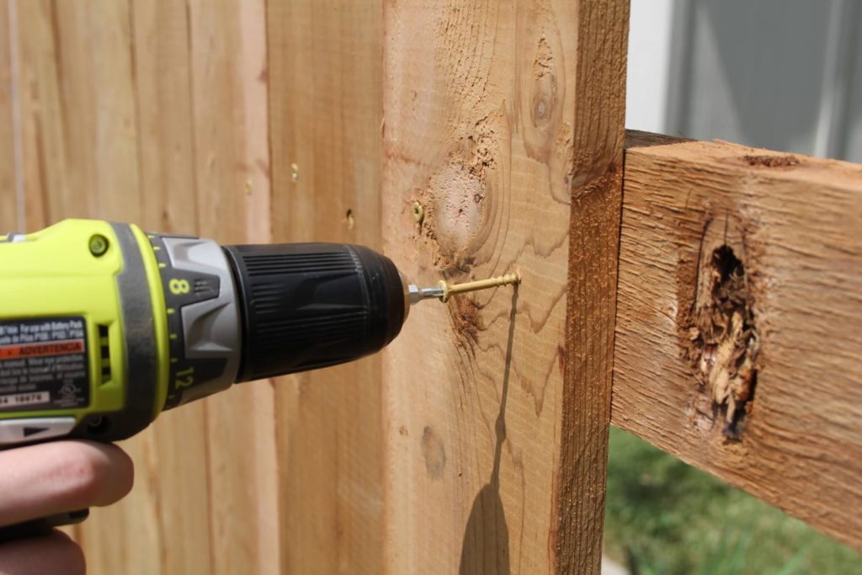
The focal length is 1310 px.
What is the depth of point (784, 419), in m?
0.368
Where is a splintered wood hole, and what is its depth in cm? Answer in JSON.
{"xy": [726, 343], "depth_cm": 38.4}
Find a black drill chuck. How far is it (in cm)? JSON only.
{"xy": [314, 306], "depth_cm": 44.4}
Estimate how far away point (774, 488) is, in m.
0.375
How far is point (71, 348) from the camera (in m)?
0.425
